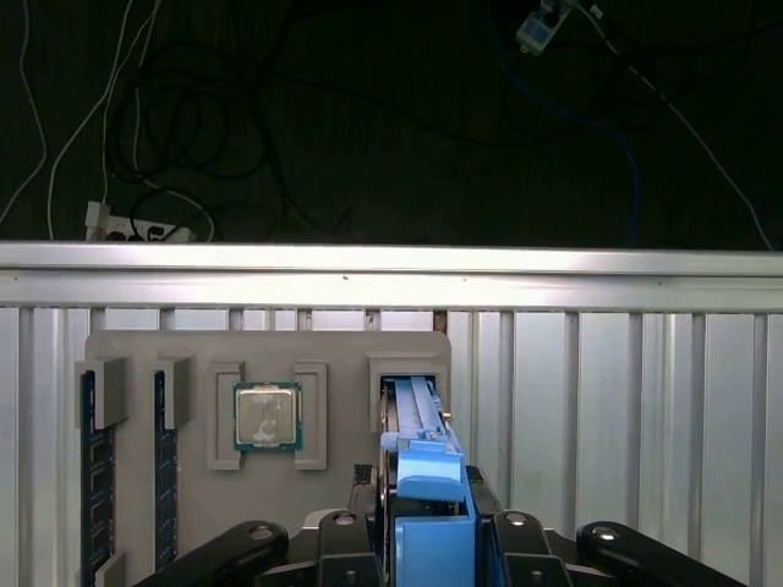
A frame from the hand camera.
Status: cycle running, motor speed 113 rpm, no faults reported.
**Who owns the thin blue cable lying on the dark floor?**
I can't tell from the photo who owns that cable.

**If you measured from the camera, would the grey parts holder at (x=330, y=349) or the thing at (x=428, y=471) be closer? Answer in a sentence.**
That's the thing at (x=428, y=471).

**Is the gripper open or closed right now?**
I can't tell for sure, because its parts overlap from this angle and hide any gap between the fingers.

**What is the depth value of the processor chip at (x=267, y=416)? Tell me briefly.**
26.1 cm from the camera.

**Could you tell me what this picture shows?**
A black gripper with light blue parts reaches over a grey holder containing a square processor chip and two narrow circuit boards, on a ridged metal surface with loose cables on the dark floor beyond.

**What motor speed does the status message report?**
The reported motor speed is 113 rpm.

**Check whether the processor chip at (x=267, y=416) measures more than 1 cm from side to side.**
yes

